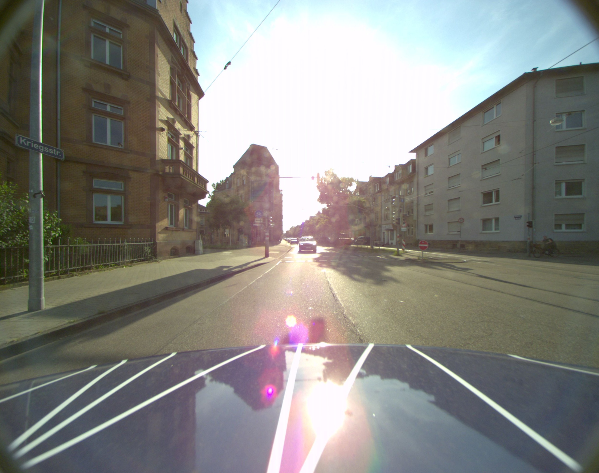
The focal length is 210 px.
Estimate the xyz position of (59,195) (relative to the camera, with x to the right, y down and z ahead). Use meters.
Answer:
(-10.35, -1.88, 9.04)

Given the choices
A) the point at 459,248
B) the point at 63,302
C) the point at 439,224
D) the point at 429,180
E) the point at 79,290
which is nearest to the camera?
the point at 63,302

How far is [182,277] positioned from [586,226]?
98.4ft

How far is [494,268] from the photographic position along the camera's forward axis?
1016 cm

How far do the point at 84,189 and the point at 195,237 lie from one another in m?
7.02

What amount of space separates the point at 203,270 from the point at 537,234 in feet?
87.8

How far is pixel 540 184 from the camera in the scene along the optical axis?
18329 millimetres

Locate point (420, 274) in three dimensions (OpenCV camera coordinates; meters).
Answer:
(5.01, 1.49, 8.78)

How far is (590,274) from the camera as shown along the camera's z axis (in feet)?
28.3

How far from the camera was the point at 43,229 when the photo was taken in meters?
5.69

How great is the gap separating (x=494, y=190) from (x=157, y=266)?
97.1 feet

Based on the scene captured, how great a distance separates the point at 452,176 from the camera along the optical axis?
2683 cm

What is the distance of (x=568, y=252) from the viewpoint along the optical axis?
17892 millimetres

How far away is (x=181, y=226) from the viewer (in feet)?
45.1

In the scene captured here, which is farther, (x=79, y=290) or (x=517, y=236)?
(x=517, y=236)

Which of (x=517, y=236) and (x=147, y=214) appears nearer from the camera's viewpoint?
(x=147, y=214)

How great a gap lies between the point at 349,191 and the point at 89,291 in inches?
1204

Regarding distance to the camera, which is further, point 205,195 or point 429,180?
point 429,180

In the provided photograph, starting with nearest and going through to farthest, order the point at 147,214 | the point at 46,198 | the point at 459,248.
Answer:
the point at 46,198 → the point at 147,214 → the point at 459,248

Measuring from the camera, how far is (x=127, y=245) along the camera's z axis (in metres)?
10.3

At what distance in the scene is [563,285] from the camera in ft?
21.7

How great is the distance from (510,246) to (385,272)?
19396 millimetres

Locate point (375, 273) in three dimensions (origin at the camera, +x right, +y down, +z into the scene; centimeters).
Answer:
(316, 147, 887)
